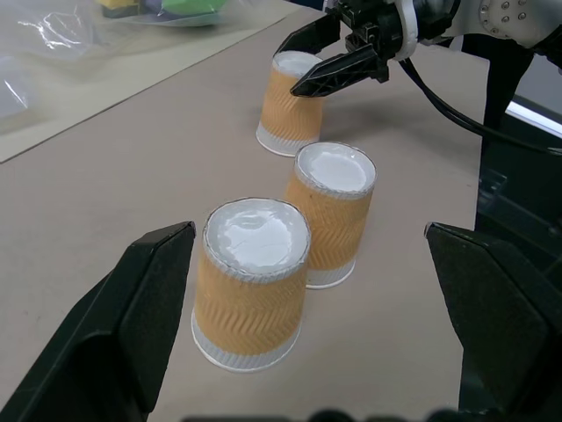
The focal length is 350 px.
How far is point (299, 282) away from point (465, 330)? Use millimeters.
~96 mm
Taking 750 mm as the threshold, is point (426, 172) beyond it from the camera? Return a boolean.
false
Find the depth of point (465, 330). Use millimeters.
~83 mm
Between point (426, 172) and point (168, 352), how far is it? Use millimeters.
~349 mm
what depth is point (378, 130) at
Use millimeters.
~416 mm
